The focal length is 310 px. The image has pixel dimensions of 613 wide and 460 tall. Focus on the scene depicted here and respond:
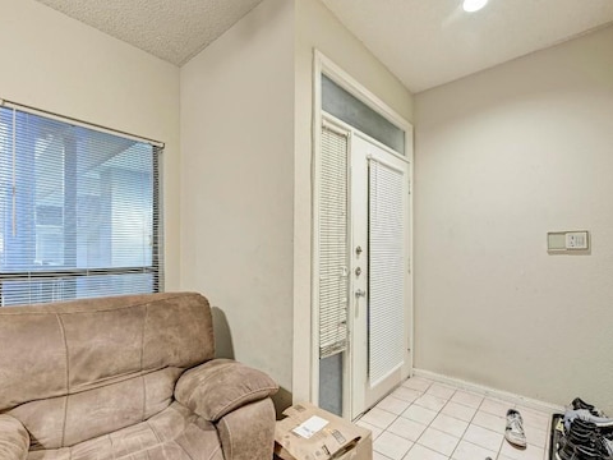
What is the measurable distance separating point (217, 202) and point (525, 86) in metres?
2.44

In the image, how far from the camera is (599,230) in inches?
72.9

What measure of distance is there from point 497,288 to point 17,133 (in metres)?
3.32

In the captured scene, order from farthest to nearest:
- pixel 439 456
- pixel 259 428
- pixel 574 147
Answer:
pixel 574 147 → pixel 439 456 → pixel 259 428

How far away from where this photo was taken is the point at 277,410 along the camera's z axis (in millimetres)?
1694

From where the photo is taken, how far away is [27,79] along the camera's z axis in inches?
80.1

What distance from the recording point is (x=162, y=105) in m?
2.59

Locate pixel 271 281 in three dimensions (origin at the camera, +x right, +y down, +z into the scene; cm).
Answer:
(-18, 30, 180)

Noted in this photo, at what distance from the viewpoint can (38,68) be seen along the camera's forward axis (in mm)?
2073

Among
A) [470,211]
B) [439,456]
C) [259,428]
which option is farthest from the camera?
[470,211]

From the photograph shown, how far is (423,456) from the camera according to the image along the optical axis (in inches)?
65.8

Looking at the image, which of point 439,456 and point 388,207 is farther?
point 388,207

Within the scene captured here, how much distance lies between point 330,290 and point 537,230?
161cm

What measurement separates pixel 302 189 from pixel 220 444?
4.00 ft

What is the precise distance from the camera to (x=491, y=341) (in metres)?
2.28

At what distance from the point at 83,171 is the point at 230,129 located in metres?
0.99

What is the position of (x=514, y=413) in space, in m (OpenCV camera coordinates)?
(1.45, 1.28, 1.95)

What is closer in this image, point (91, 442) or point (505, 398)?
point (91, 442)

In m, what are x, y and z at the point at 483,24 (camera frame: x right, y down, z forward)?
(1.18, -1.35, 1.96)

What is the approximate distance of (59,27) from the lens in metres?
2.15

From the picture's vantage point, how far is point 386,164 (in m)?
2.46

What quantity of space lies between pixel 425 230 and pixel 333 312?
1.29m

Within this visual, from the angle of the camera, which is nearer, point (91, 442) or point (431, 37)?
point (91, 442)
